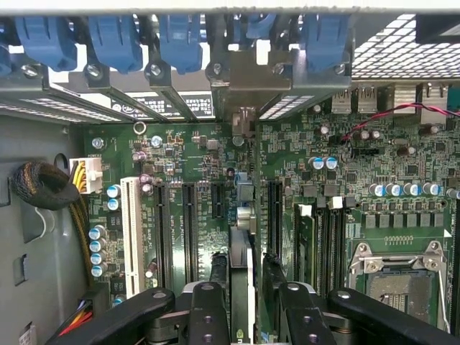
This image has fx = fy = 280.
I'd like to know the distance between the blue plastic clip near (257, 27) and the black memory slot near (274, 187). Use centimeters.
13.5
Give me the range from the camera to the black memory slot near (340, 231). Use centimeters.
20.9
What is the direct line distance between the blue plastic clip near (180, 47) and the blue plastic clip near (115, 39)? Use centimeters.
1.8
